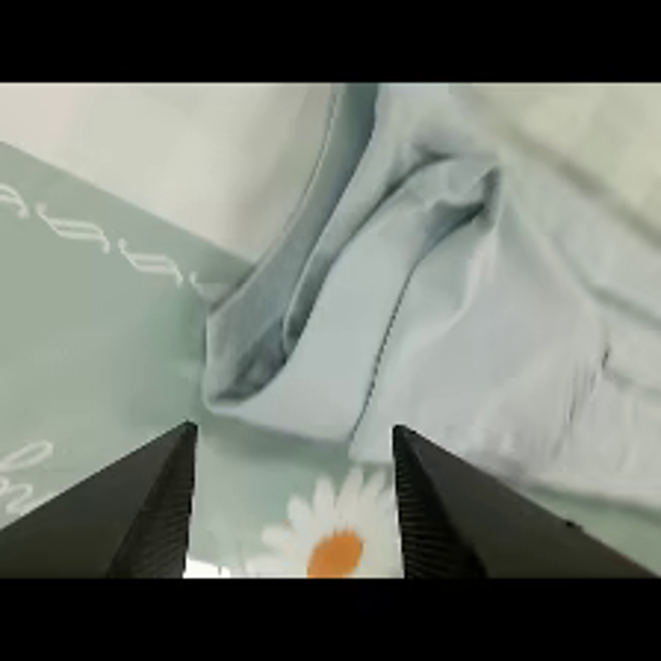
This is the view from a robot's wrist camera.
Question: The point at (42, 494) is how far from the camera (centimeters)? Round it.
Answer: The depth is 33cm.

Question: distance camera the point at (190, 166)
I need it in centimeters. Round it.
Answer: The depth is 30cm.

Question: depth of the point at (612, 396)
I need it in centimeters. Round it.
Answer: It's roughly 49cm from the lens.

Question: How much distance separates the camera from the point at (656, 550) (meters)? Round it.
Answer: Around 0.59m.

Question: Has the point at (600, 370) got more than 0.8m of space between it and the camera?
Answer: Nope.

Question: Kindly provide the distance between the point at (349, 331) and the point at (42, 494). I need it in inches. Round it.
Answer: I get 7in.

